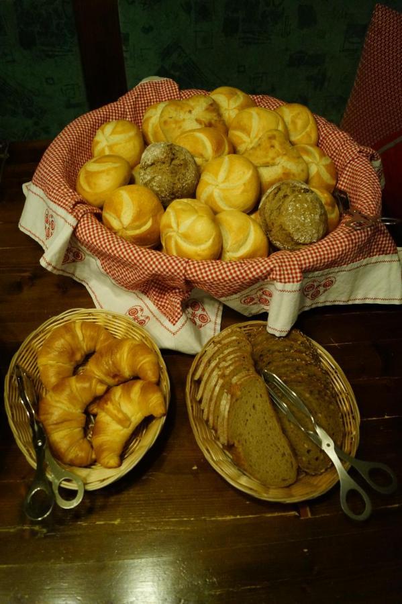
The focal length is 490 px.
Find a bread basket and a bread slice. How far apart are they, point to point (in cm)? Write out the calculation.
Bread basket: at (225, 458), depth ≈ 56.4 cm
Bread slice: at (260, 437), depth ≈ 55.2 cm
Difference across the image ≈ 4.7 cm
Depth difference = 56.4 - 55.2 = 1.2 cm
Total distance = sqrt(difference across the image^2 + depth difference^2) = sqrt(4.7^2 + 1.2^2) = 4.9 cm
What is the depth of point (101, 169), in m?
0.715
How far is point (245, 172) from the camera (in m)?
0.705
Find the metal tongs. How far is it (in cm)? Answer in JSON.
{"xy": [43, 456], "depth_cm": 53.8}
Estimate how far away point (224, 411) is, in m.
0.579
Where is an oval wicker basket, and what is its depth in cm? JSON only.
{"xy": [31, 368], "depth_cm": 62.8}
